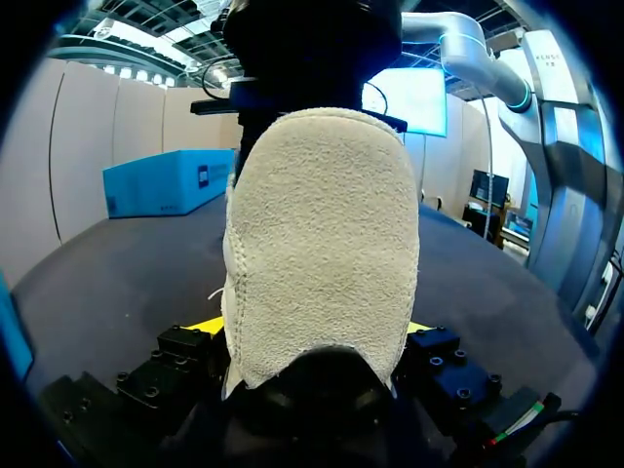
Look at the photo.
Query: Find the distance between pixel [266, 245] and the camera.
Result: About 5.9 cm
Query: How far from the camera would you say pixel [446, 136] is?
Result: About 127.6 cm
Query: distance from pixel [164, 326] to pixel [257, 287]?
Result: About 12.8 cm
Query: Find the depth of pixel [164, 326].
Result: About 12.1 cm
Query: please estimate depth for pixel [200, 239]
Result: About 27.6 cm
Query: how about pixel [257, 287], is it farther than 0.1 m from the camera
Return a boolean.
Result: False
